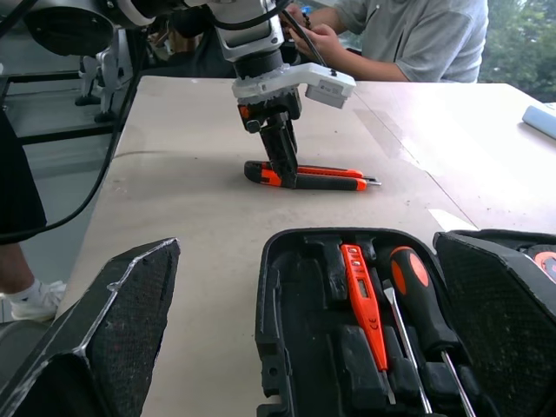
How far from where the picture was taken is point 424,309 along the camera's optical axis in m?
0.222

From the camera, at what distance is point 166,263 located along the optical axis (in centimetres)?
9.1

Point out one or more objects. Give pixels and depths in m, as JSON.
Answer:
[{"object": "slim orange tester screwdriver", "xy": [363, 301], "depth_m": 0.230}]

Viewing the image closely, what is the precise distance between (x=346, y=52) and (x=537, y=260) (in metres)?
0.799

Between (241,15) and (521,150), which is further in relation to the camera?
(521,150)

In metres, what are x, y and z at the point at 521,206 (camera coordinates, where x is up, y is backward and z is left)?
(0.001, -0.354, -0.257)

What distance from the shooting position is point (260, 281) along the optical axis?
0.776ft

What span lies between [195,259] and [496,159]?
38.8cm

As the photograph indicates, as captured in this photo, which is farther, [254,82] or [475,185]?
[475,185]

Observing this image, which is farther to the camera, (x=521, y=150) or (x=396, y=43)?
(x=396, y=43)

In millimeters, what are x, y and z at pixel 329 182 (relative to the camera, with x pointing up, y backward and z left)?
(26, -357, -58)

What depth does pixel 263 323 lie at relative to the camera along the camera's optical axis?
8.45 inches

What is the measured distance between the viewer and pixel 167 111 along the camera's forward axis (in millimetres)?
492

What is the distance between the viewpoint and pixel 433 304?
22.4 cm

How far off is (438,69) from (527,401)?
98.6 centimetres

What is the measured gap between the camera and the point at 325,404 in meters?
0.192

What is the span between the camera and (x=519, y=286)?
0.216ft

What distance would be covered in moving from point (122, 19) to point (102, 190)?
0.163 m
